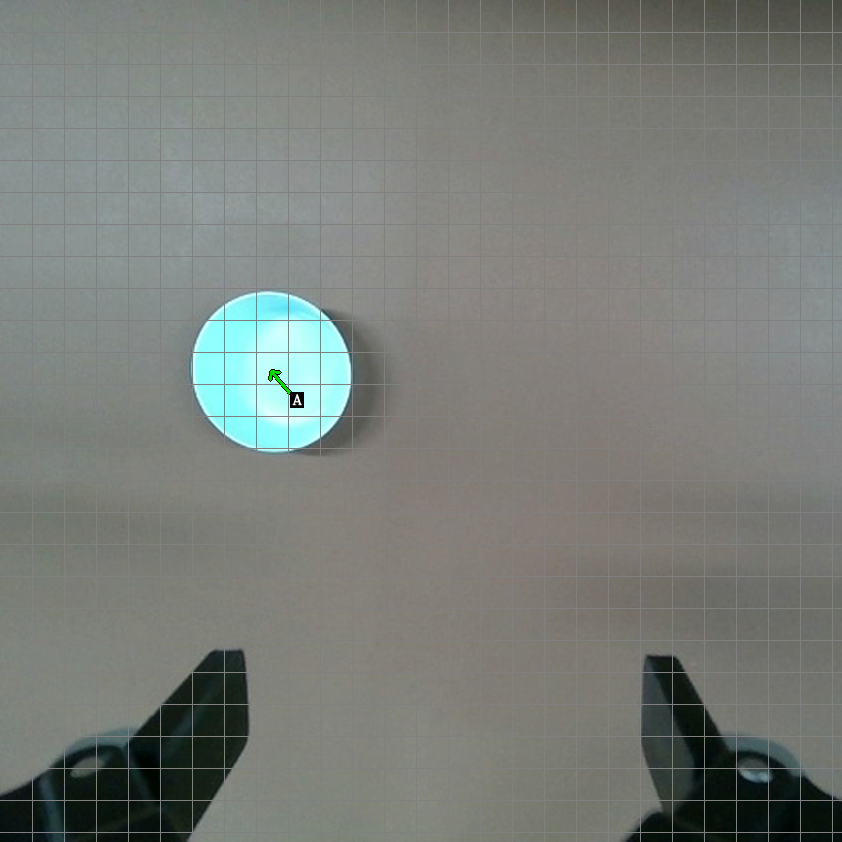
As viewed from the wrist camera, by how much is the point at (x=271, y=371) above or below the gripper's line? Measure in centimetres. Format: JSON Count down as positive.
{"down_cm": -5.7}

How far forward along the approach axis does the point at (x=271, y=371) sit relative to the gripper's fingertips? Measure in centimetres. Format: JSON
{"answer_cm": 39.0}

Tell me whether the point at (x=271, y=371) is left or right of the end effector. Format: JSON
{"answer": "left"}

